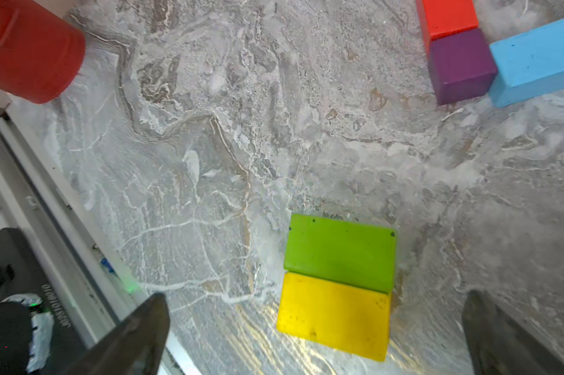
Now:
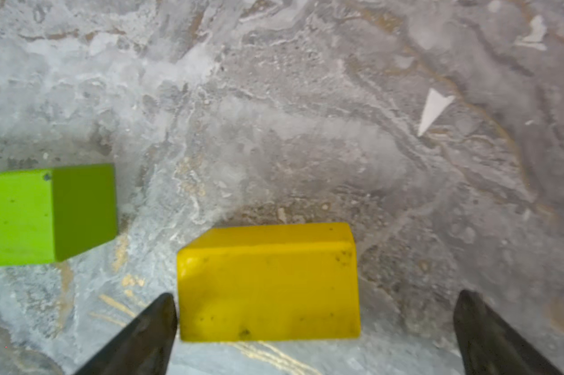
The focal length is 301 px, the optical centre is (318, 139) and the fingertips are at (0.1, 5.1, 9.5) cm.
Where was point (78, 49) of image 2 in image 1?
[380, 150]
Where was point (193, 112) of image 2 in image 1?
[460, 206]
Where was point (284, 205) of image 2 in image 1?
[537, 295]
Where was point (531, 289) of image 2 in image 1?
out of view
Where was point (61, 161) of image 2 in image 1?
[359, 221]
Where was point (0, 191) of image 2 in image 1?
[361, 235]
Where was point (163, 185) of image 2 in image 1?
[433, 255]
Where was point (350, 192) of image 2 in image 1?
out of view
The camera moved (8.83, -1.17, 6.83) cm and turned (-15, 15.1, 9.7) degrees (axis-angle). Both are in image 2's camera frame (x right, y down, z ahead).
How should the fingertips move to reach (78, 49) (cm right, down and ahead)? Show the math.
Same point in image 1: (380, 150)
Lens distortion: small
Without the rotation = (380, 150) rotated by (15, -15.1, -9.7) degrees = (294, 66)
Disparity in x = 294 - 78 = 216 px
Pixels from centre = 294 - 318 = -24 px
Depth = (focal length * move right - pixels from centre * move ahead) / disparity = (301 * 8.83 - (-24) * 6.83) / 216 = (2657.83 - (-163.92)) / 216 = 2821.75 / 216 = 13.1 cm
Right of the camera ≈ -10.4 cm
Down from the camera ≈ -3.7 cm
Offset = (right, down, depth) - fingertips = (-10.4, -3.7, 13.1) - (0.1, 5.1, 9.5) = (-10.5, -8.8, 3.6) cm
If I closed now, would that point be between the fingertips? no
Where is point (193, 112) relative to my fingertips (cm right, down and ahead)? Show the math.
Same point in image 1: (460, 206)
Lens distortion: small
Without the rotation = (460, 206) rotated by (15, -15.1, -9.7) degrees = (372, 108)
Disparity in x = 372 - 193 = 179 px
Pixels from centre = 372 - 318 = 54 px
Depth = (focal length * move right - pixels from centre * move ahead) / disparity = (301 * 8.83 - 54 * 6.83) / 179 = (2657.83 - 368.82) / 179 = 2289.01 / 179 = 12.8 cm
Right of the camera = (x - centre x) * depth / focal length = (193 - 318) * 12.8 / 301 = -5.3 cm
Down from the camera = (y - centre y) * depth / focal length = (112 - 139) * 12.8 / 301 = -1.1 cm
Offset = (right, down, depth) - fingertips = (-5.3, -1.1, 12.8) - (0.1, 5.1, 9.5) = (-5.4, -6.2, 3.3) cm
If I closed now, would that point be between the fingertips? no
